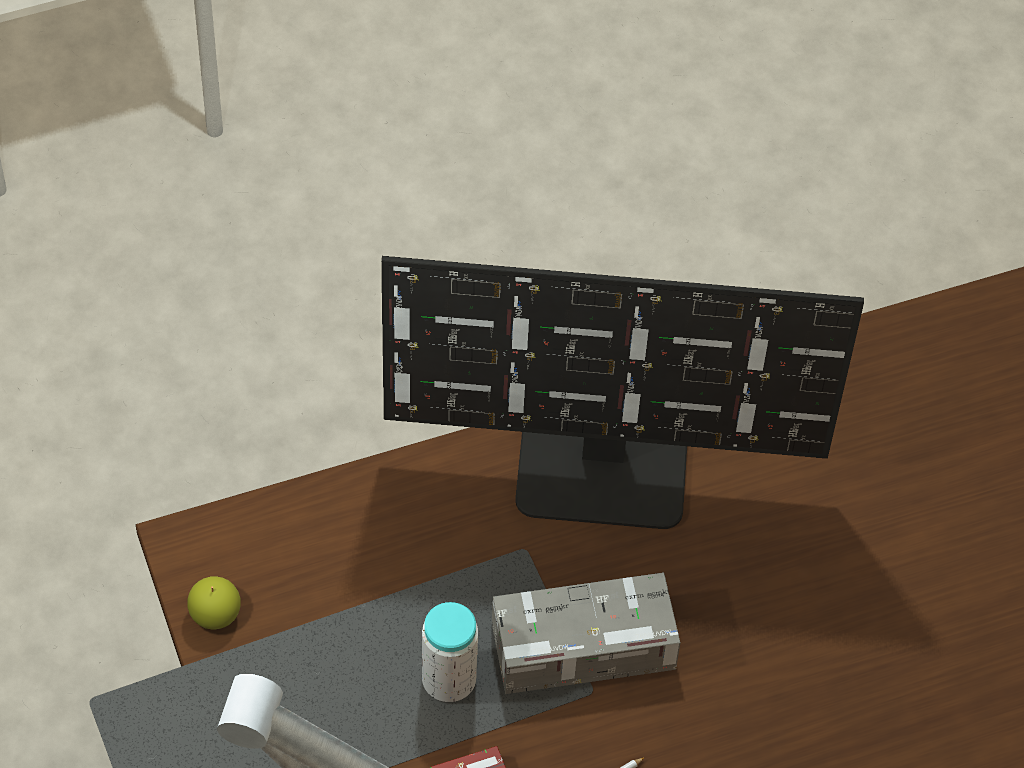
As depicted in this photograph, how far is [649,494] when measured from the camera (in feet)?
12.302

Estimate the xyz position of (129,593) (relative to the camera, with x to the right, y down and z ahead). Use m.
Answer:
(-0.588, 0.322, 4.397)

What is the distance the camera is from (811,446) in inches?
144.96

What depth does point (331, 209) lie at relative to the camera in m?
4.804

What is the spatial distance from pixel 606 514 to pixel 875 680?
0.409m

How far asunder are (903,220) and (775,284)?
262 millimetres

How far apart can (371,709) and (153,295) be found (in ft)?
4.318

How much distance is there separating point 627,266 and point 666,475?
104.1 centimetres

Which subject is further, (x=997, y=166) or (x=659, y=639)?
(x=997, y=166)

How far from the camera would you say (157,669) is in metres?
4.327

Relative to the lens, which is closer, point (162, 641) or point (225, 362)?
point (162, 641)

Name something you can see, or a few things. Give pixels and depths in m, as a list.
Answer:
- box [585,633]: 3.562 m
- monitor [612,376]: 3.584 m

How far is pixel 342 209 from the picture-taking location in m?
4.805

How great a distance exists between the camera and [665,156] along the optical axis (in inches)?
192.35

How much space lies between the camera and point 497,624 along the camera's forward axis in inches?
140.85

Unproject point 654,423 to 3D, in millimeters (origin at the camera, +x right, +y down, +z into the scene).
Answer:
(183, 51, 3668)

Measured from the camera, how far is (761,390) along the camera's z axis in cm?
358.2

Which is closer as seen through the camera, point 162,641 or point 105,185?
point 162,641
